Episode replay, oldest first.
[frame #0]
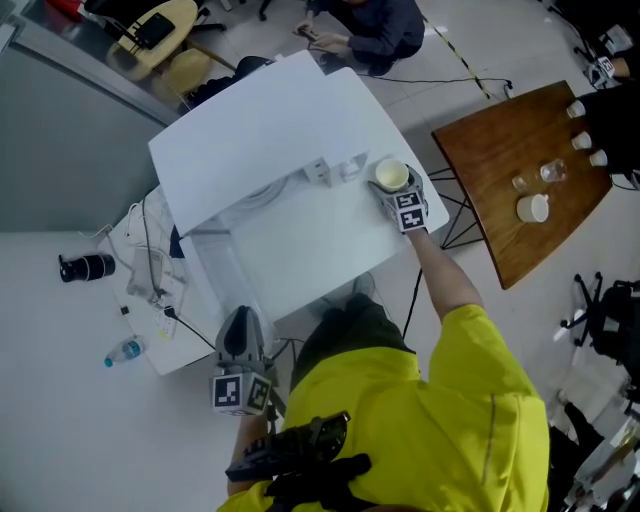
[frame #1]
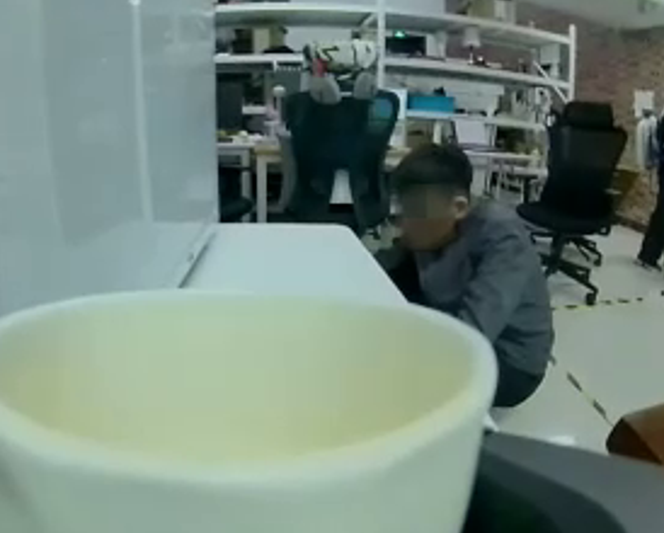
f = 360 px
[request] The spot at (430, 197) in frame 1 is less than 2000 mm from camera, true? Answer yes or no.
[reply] yes
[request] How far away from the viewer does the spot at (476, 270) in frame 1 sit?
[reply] I'd estimate 971 mm.
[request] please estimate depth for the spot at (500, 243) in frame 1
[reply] That's 942 mm.
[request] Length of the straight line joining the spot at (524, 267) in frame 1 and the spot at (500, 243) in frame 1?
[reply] Somewhere around 92 mm.
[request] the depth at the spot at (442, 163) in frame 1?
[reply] The depth is 963 mm.
